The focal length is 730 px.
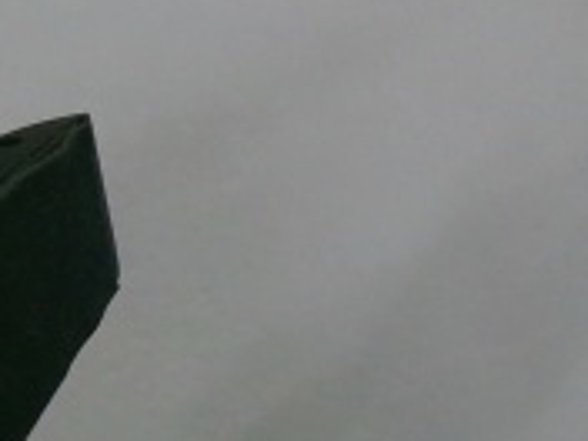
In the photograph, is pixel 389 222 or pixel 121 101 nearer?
pixel 389 222

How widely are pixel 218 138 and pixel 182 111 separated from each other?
0.01 meters

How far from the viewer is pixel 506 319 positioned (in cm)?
16.0

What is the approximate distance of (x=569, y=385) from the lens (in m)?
0.15

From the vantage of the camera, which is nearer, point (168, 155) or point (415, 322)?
point (415, 322)

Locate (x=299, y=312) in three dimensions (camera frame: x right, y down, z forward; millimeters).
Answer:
(2, 21, 164)

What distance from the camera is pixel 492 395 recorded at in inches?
5.98

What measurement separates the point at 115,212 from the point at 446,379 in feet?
0.28

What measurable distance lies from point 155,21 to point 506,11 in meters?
0.10

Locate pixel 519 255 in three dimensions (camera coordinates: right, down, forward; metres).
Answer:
(0.054, 0.008, 0.168)

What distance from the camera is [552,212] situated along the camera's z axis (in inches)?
6.80

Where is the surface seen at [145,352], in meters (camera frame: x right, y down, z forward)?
(-0.031, 0.028, 0.162)

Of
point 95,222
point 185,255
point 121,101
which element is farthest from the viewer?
point 121,101

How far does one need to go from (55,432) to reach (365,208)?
0.08 m

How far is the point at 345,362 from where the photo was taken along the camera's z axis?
15.8 centimetres

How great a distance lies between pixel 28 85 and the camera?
199 mm

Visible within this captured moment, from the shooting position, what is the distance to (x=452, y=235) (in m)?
0.17

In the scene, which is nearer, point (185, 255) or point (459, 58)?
point (185, 255)

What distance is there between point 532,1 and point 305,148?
8.4cm

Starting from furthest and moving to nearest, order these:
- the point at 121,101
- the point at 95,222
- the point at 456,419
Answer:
the point at 121,101 → the point at 456,419 → the point at 95,222

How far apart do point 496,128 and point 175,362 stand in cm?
9.9

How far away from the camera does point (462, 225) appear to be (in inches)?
6.79

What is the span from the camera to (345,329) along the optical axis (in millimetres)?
161
